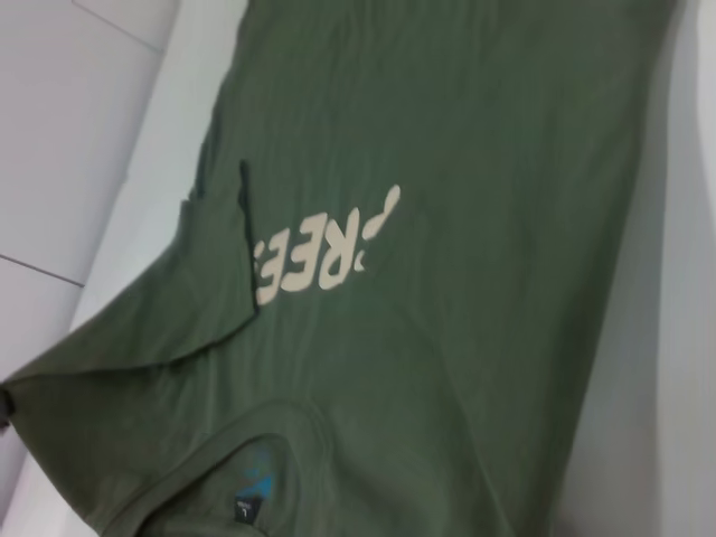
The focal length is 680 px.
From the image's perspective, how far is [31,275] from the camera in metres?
0.912

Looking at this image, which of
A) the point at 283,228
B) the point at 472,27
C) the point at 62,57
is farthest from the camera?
the point at 62,57

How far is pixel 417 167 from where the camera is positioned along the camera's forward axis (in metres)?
0.379

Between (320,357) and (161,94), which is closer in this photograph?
(320,357)

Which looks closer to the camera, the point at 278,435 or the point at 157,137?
the point at 278,435

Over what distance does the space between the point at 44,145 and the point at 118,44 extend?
20.2cm

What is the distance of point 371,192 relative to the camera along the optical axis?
407 millimetres

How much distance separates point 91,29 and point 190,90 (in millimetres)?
265

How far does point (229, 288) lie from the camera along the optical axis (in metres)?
0.521

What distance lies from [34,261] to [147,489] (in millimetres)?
533

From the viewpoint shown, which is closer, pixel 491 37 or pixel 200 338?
pixel 491 37

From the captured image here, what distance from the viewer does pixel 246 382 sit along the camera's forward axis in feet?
1.459

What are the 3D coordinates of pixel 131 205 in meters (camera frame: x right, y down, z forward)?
(-0.304, -0.086, 0.891)

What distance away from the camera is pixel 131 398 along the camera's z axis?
552 mm

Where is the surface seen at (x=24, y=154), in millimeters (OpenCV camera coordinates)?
(-458, -156, 922)

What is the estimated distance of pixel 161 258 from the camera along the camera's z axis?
0.637 m

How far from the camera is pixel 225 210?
588 mm

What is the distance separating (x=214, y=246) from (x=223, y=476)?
0.710 feet

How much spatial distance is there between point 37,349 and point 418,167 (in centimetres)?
72.0

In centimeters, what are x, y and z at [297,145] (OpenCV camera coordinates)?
(-5.2, -9.6, 52.1)

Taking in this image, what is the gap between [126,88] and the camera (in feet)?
3.374

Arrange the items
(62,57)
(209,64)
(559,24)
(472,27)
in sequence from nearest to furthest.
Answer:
(559,24) → (472,27) → (209,64) → (62,57)

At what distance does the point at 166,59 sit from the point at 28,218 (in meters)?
0.313
